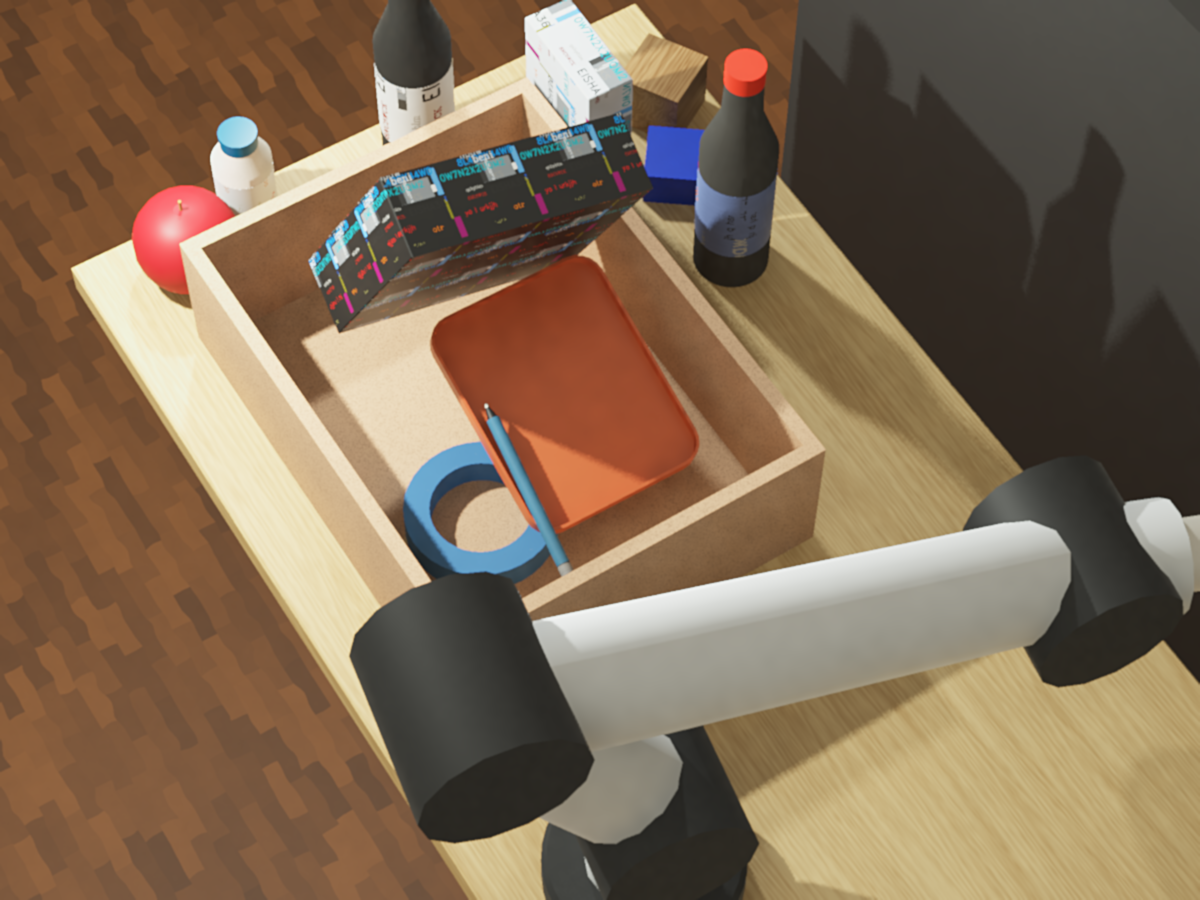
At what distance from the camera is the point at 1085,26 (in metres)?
2.06

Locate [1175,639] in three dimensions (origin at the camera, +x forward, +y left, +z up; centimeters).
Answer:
(239.8, -50.0, -16.5)

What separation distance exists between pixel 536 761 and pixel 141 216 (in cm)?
74.3

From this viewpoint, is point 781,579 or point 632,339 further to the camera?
point 632,339

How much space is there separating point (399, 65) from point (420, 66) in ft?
0.05

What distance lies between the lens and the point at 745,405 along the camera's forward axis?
2003mm

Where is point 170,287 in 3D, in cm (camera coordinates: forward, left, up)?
(211.9, 33.0, 12.5)

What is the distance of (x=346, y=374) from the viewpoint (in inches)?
83.08

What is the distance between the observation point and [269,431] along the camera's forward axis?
6.763 ft

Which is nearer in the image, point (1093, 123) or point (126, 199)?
point (1093, 123)

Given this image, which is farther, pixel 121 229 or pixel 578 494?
pixel 121 229

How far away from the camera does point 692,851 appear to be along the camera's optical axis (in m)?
1.74

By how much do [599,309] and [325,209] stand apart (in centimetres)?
22.3

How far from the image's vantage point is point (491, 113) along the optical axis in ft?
6.91

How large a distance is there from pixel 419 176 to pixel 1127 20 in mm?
542

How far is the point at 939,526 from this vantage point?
2.04 m

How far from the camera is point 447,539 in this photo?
2032 millimetres

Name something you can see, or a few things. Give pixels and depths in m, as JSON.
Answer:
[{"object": "bottle", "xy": [736, 179], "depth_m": 2.046}, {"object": "pen", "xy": [528, 492], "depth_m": 1.976}]
